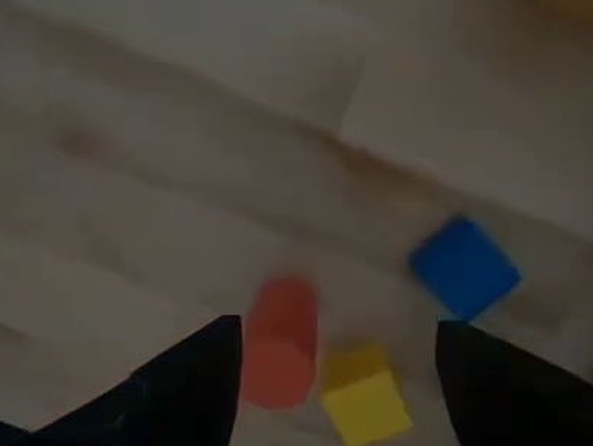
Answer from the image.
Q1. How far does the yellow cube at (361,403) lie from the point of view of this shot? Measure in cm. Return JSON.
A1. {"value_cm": 21.1}

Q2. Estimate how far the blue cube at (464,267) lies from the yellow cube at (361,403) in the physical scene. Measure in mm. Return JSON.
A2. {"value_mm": 72}

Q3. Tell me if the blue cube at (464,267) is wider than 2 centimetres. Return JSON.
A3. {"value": true}

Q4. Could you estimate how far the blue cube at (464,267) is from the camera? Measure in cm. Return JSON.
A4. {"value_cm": 19.9}

